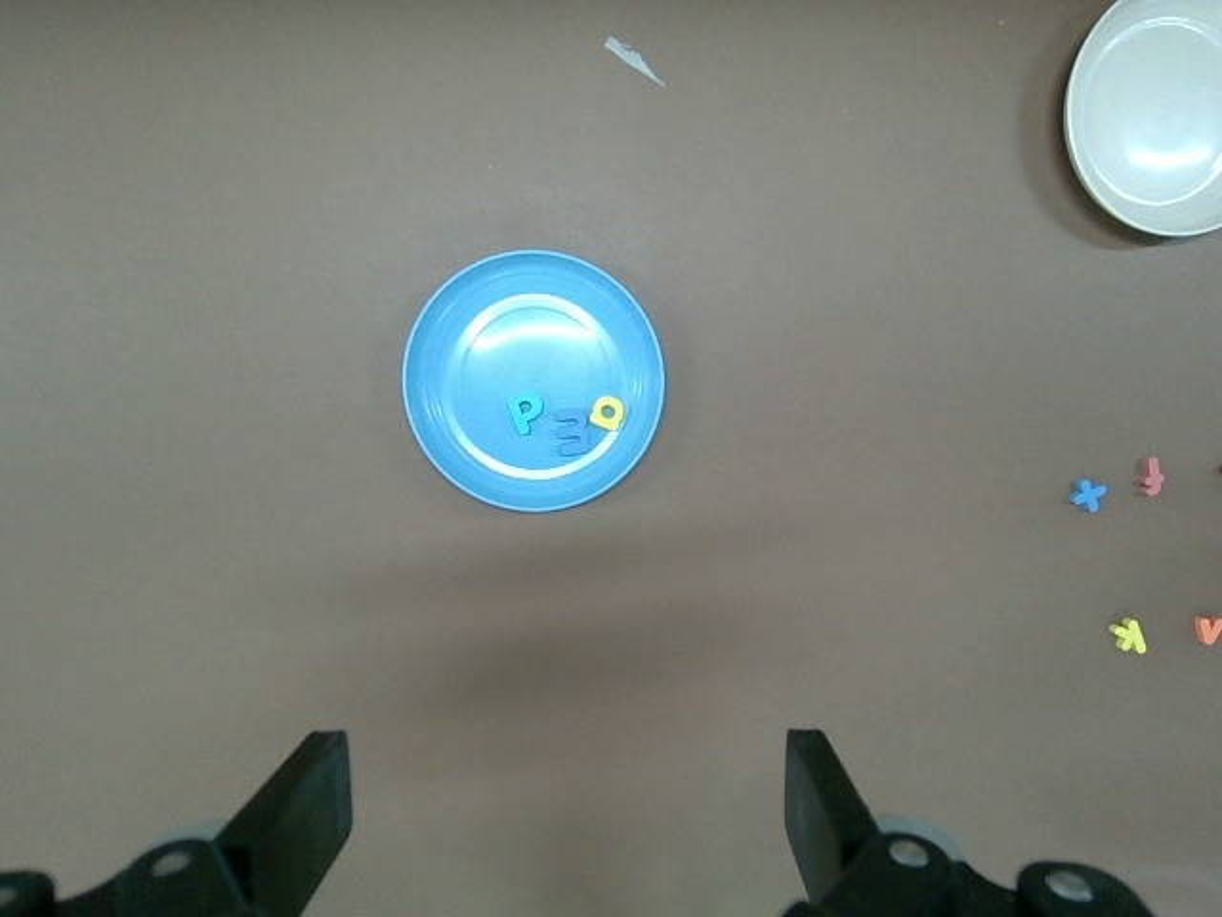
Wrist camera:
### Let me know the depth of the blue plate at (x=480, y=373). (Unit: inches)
22.7 in.

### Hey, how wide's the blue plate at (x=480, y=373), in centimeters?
19.9 cm, roughly.

